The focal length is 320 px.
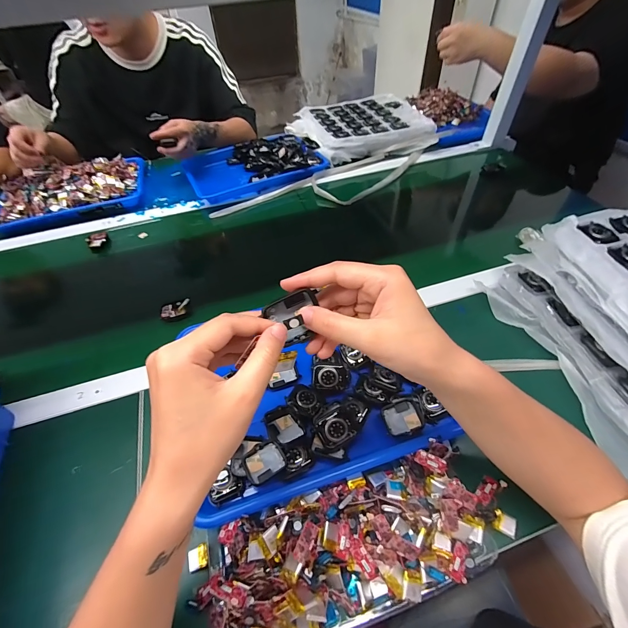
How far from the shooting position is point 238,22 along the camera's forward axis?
6.863 feet

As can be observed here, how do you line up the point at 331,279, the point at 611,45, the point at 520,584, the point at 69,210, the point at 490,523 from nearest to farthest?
the point at 331,279
the point at 490,523
the point at 520,584
the point at 69,210
the point at 611,45

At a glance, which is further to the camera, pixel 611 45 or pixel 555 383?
pixel 611 45

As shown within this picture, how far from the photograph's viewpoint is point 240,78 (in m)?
2.347

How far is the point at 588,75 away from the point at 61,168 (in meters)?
1.222

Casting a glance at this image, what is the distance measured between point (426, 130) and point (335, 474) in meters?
0.814

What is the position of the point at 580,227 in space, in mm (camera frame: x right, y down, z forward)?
(353, -114, 417)

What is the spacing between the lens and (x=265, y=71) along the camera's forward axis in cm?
235.3

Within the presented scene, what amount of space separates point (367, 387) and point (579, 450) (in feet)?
0.645

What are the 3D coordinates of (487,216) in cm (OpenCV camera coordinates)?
(66.7, -37.7, 121.2)

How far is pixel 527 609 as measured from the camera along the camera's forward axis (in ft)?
1.460

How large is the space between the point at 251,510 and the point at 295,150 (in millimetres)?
743

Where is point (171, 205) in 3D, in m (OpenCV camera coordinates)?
(-0.326, -0.248, 0.721)

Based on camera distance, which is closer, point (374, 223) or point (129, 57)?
point (129, 57)

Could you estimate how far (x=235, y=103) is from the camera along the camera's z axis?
921mm

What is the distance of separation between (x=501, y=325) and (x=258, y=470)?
1.258 ft

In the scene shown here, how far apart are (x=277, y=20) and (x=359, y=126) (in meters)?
2.087

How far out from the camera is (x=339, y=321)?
0.220m

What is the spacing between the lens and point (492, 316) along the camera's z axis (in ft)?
1.526

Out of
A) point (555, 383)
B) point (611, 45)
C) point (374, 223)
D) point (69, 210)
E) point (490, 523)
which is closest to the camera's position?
point (490, 523)

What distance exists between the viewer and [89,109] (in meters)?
0.913

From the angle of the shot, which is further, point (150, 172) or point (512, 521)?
point (150, 172)

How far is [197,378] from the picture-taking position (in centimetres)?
18.0
